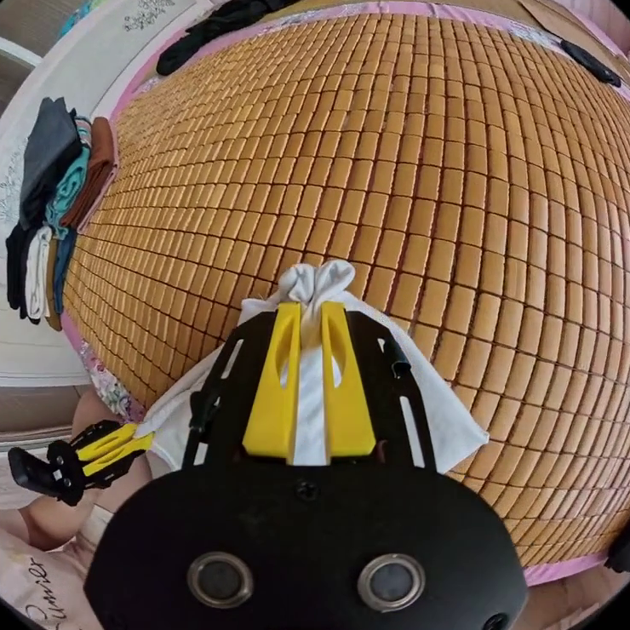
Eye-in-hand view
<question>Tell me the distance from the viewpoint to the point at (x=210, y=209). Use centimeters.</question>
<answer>25.6cm</answer>
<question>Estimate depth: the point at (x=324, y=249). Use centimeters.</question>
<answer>20.6cm</answer>
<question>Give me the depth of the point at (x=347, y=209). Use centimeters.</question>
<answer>20.3cm</answer>
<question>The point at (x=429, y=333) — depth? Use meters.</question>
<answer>0.168m</answer>
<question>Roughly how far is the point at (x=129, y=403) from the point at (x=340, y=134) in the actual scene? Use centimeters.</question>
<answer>45.9cm</answer>
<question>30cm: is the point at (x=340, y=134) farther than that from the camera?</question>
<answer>no</answer>
